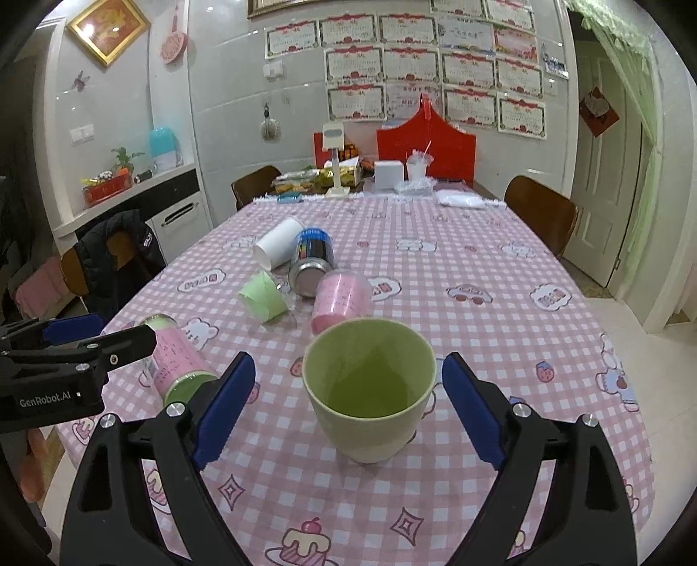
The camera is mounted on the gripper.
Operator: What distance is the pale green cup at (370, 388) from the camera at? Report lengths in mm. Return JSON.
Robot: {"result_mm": 207}
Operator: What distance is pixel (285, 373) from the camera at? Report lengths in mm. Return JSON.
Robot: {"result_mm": 272}
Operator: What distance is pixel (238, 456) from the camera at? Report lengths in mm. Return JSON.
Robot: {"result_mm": 189}
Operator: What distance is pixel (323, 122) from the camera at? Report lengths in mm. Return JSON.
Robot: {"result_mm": 1132}
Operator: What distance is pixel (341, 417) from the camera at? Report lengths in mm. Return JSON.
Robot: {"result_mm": 123}
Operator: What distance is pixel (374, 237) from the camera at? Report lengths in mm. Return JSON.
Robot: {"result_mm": 539}
